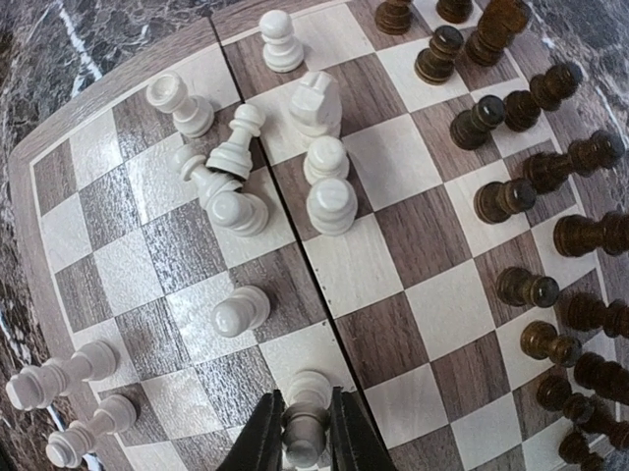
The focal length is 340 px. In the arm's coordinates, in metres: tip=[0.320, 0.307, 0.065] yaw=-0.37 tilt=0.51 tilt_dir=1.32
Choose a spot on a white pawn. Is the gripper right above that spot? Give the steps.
White pawn: at (308, 392)
Going straight down, the gripper lands at: (306, 406)
Error right in the picture ≈ 0.000 m
Error up in the picture ≈ -0.001 m
Picture right, in the arm's axes = (cos(yaw), sin(yaw)) = (cos(-0.37), sin(-0.37)) = (0.932, -0.362)
Picture up, in the arm's axes = (-sin(yaw), cos(yaw)) = (0.362, 0.932)
Move = error right × picture right + error up × picture up = 0.000 × (0.932, -0.362) + (-0.001) × (0.362, 0.932) = (0.000, -0.001) m
Target = tip + move = (0.320, 0.307) + (0.000, -0.001) = (0.320, 0.306) m
Distance to move = √(0.000² + (-0.001)²) = 0.001 m
Lined up (within 0.02 m)? 0.001 < 0.02, so yes
